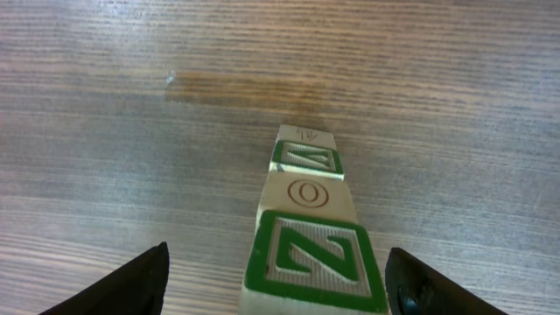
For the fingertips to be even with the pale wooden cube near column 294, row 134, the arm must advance 71 millimeters.
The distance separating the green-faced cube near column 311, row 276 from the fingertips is 35 millimeters.
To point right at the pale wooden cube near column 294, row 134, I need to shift 9 millimeters to the right and 19 millimeters up.
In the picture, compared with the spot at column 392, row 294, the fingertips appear higher.
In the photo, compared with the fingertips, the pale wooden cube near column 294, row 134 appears higher.
